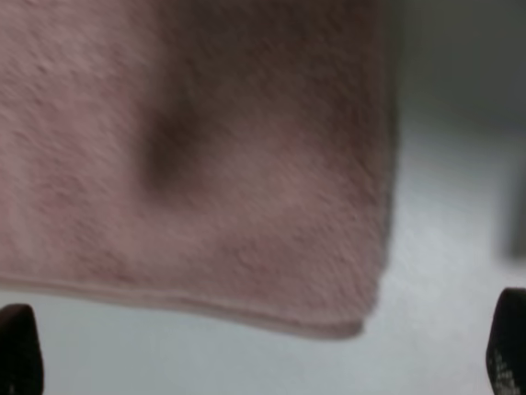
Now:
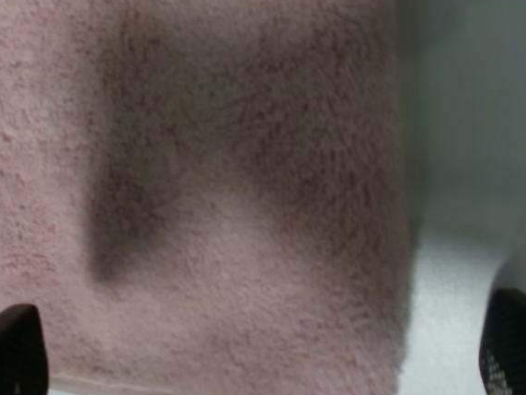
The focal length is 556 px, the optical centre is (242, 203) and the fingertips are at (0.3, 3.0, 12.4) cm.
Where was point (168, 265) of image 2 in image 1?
[186, 184]
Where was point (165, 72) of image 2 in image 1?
[185, 10]
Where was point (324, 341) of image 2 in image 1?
[317, 243]
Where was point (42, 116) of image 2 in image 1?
[75, 50]
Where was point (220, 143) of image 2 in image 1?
[232, 73]
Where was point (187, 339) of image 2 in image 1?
[201, 248]
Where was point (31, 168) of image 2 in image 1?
[65, 97]
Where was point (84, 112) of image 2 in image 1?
[113, 47]
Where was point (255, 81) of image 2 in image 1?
[263, 18]
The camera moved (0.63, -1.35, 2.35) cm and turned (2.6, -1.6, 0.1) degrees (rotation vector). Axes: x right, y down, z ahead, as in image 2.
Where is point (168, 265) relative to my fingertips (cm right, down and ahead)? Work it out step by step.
Same point in image 1: (186, 184)
Lens distortion: small
Without the rotation = (186, 184) rotated by (-2.6, 1.6, -0.1) degrees = (202, 209)
Disparity in y = 209 - 265 = -56 px
Pixels from centre = 209 - 203 = 6 px
Depth = (focal length * move down - pixels from centre * move ahead) / disparity = (556 * (-1.35) - 6 * 2.35) / (-56) = (-750.6 - 14.1) / (-56) = -764.7 / (-56) = 13.7 cm
Right of the camera = (x - centre x) * depth / focal length = (168 - 242) * 13.7 / 556 = -1.8 cm
Down from the camera = (y - centre y) * depth / focal length = (265 - 203) * 13.7 / 556 = 1.5 cm
From the fingertips = (right, down, depth) - fingertips = (-1.8, 1.5, 13.7) - (0.3, 3.0, 12.4) = (-2.1, -1.5, 1.3) cm
Would closing now pinch that exact spot? no
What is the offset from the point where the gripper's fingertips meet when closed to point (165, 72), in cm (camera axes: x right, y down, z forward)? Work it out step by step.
Same point in image 1: (185, 10)
Lens distortion: small
Without the rotation = (185, 10) rotated by (-2.6, 1.6, -0.1) degrees = (201, 38)
Disparity in x = 201 - 165 = 36 px
Pixels from centre = 201 - 242 = -41 px
Depth = (focal length * move right - pixels from centre * move ahead) / disparity = (556 * 0.63 - (-41) * 2.35) / 36 = (350.28 - (-96.35)) / 36 = 446.63 / 36 = 12.4 cm
Right of the camera = (x - centre x) * depth / focal length = (165 - 242) * 12.4 / 556 = -1.7 cm
Down from the camera = (y - centre y) * depth / focal length = (72 - 203) * 12.4 / 556 = -2.9 cm
From the fingertips = (right, down, depth) - fingertips = (-1.7, -2.9, 12.4) - (0.3, 3.0, 12.4) = (-2.0, -5.9, 0.0) cm
Would closing now pinch that exact spot? no
